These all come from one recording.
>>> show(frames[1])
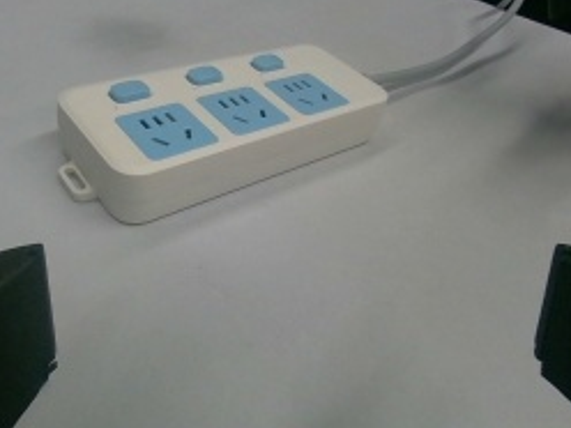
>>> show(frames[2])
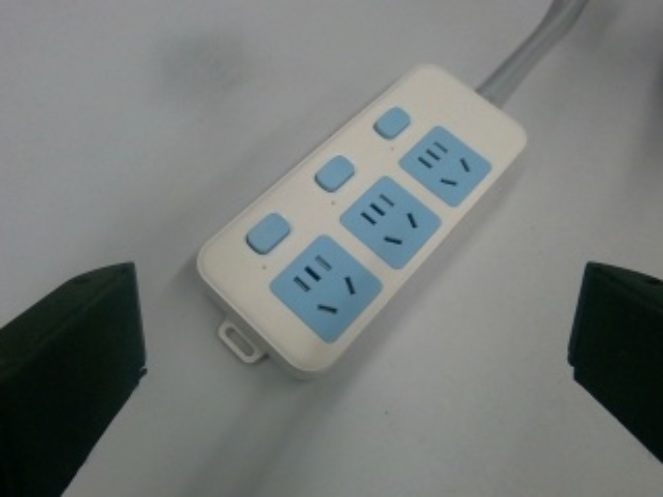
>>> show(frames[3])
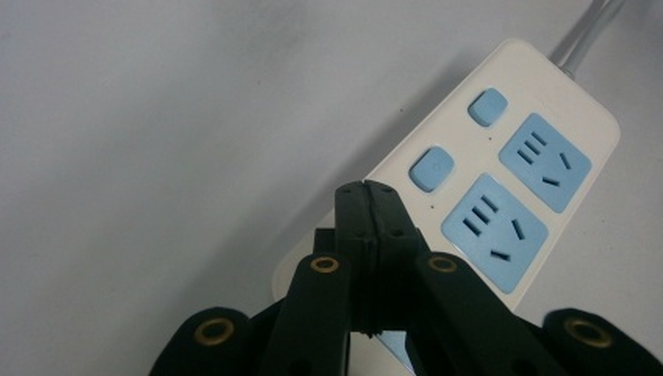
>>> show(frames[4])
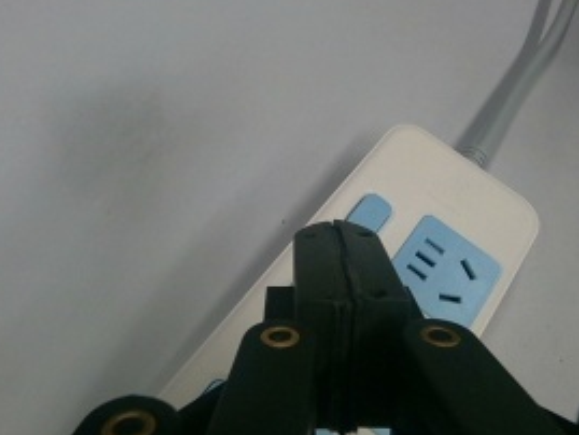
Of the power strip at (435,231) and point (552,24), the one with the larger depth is point (552,24).
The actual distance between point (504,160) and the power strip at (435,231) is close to 83 mm.
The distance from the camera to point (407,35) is 257 mm.
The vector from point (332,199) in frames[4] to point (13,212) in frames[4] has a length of 126 mm.
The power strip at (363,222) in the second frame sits 198 mm from the camera.
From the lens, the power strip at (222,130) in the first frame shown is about 227 mm away.
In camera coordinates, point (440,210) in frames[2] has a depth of 205 mm.
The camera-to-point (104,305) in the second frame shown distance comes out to 76 mm.
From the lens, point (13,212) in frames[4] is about 184 mm away.
